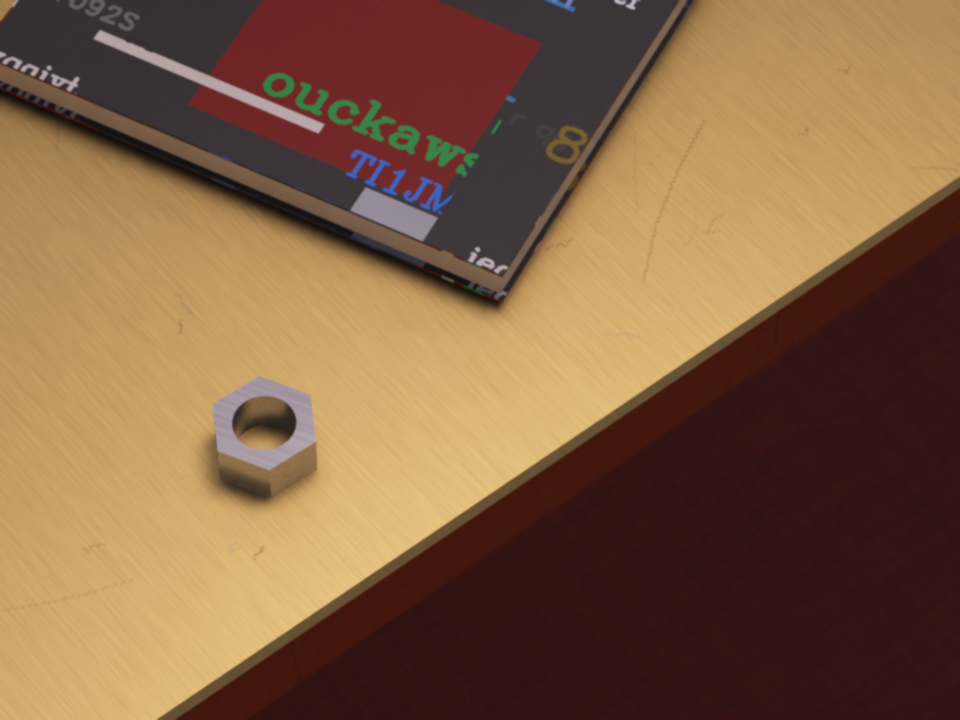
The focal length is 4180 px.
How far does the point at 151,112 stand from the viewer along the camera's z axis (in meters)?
1.141

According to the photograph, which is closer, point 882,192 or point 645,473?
point 882,192

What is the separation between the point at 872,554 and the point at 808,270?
27.75 inches

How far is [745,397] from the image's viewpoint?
1870mm

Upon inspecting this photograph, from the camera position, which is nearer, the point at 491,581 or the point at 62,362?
the point at 62,362

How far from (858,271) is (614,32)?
0.312 ft

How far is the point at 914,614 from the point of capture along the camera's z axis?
1806mm

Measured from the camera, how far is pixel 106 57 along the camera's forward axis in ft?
3.780

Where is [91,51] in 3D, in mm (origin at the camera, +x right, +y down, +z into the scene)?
(-107, -85, 1153)

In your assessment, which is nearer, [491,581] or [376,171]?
[376,171]

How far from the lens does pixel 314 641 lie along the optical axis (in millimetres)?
1075

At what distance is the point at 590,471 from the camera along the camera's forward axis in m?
1.116

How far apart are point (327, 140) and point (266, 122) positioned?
1.8cm

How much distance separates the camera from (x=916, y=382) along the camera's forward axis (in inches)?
73.84

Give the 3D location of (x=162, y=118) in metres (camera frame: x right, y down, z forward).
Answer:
(-0.087, -0.066, 1.140)

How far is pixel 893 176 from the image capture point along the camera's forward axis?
1.150 metres

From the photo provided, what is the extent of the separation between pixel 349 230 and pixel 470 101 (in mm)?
50
